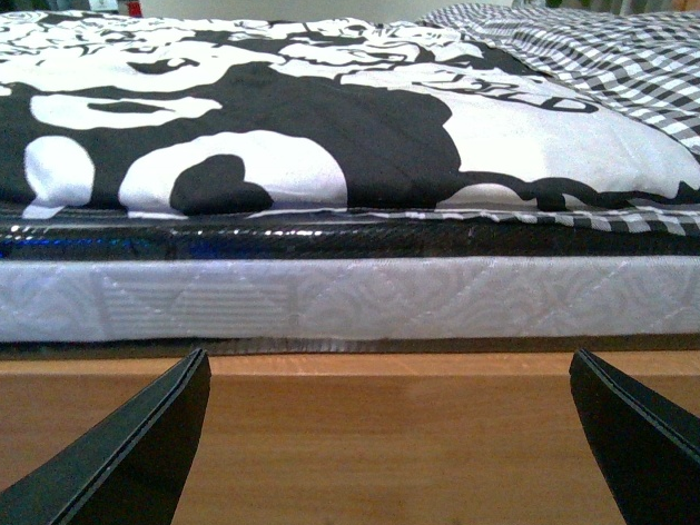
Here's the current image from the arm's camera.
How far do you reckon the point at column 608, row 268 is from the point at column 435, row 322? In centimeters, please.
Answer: Close to 9.4 cm.
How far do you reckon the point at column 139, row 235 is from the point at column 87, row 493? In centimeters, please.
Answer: Close to 17.0 cm.
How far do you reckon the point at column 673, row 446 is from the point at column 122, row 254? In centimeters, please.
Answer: Close to 22.2 cm.
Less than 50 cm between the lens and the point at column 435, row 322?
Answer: Yep.
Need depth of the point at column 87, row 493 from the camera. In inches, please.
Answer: 2.4 in.
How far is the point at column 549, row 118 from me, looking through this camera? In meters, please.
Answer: The camera is 0.273 m from the point at column 549, row 118.
